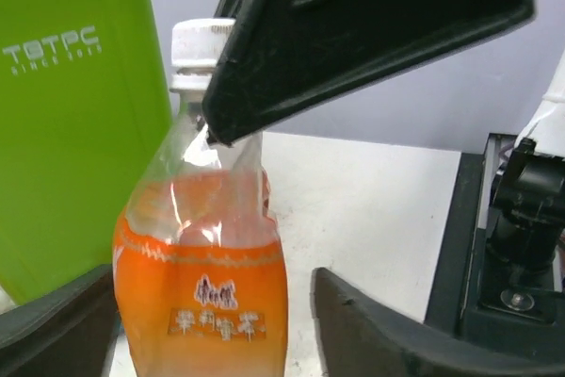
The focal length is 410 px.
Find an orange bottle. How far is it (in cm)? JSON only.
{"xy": [201, 284], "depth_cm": 9.4}
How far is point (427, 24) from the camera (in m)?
0.10
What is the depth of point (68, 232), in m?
0.44
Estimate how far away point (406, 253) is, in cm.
52.4
